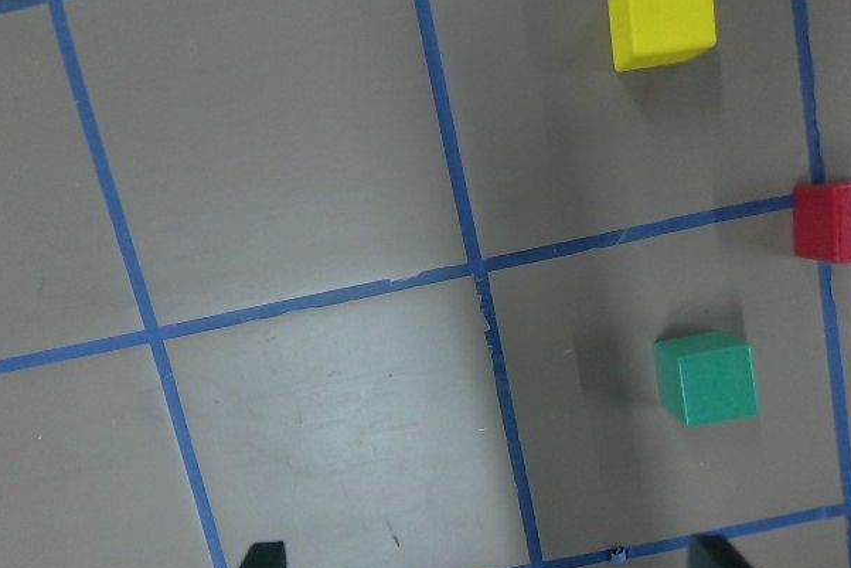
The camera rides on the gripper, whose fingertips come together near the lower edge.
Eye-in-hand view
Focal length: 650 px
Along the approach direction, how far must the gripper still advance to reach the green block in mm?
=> 270
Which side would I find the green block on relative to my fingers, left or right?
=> right
